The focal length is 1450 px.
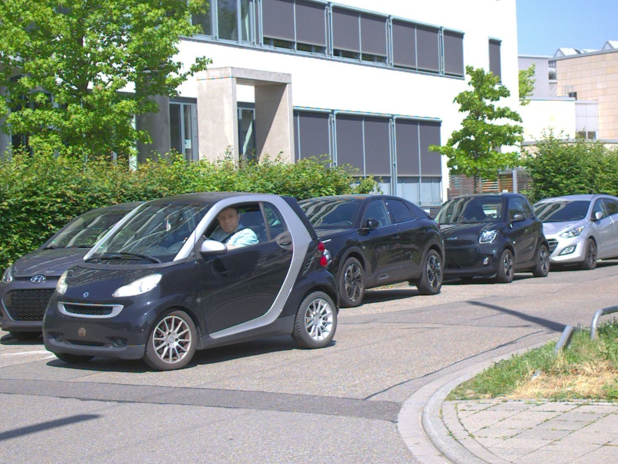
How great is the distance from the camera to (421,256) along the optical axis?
68.3 ft

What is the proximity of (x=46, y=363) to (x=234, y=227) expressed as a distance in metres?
2.05

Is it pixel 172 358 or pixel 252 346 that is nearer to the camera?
pixel 172 358

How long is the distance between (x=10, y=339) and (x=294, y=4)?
25.6m

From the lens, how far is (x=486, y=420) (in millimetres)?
8921

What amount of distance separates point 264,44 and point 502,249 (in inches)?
612

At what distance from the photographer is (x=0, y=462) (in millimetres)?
8004

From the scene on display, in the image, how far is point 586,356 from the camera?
11.2 m

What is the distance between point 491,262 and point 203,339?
1210cm

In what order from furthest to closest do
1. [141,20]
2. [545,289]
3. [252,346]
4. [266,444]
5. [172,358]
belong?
[141,20] > [545,289] > [252,346] > [172,358] > [266,444]

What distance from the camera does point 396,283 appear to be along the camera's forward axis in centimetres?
2213

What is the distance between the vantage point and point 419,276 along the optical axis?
2388 cm

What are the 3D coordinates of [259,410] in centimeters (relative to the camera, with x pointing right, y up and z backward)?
(-33, -117, -956)

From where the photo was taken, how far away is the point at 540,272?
24154 mm

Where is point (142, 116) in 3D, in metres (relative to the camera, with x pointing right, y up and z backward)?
(-2.69, 1.85, -23.22)

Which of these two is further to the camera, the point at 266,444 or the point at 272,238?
the point at 272,238

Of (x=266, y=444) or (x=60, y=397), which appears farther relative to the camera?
(x=60, y=397)

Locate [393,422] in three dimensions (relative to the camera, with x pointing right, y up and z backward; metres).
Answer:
(0.53, -1.18, -9.05)

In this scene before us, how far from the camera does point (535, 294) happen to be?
63.3 ft

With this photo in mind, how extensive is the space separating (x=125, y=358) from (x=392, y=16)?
32.7m

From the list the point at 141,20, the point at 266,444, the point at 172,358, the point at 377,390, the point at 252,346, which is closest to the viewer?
the point at 266,444

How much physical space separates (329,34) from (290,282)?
2786 centimetres

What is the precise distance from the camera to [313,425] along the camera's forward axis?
9.01 metres
